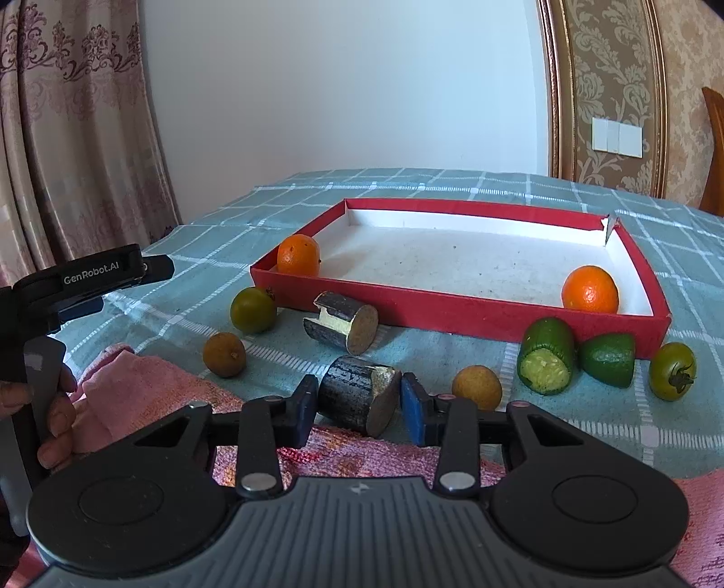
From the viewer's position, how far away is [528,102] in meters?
0.71

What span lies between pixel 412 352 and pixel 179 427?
15.5cm

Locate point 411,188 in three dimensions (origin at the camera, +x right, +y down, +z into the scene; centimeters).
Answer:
(8.7, -18.8, 53.9)

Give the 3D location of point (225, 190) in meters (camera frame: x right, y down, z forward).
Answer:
(-0.437, -0.366, 1.014)

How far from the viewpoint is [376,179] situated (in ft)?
2.07

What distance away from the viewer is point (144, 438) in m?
0.07

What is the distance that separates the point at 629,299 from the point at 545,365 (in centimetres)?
14.2

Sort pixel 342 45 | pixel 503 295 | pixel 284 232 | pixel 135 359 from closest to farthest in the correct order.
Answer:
pixel 135 359 → pixel 503 295 → pixel 284 232 → pixel 342 45

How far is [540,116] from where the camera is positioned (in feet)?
2.30

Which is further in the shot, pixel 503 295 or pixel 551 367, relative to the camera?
pixel 503 295

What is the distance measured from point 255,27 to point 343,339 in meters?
1.02

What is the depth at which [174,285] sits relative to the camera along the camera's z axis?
339 mm

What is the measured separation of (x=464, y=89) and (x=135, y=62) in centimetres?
107.3

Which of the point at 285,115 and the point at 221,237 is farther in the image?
the point at 285,115

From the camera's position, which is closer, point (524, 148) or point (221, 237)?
point (221, 237)

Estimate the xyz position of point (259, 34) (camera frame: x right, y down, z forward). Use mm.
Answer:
(-289, -779, 729)

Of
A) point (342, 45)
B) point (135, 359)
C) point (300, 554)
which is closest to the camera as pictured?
point (300, 554)

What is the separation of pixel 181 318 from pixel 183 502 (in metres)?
0.27

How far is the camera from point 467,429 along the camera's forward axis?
0.07 metres

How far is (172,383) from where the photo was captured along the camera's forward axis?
0.18m

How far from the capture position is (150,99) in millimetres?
857

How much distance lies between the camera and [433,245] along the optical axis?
328 millimetres

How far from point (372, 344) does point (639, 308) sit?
21.0 centimetres
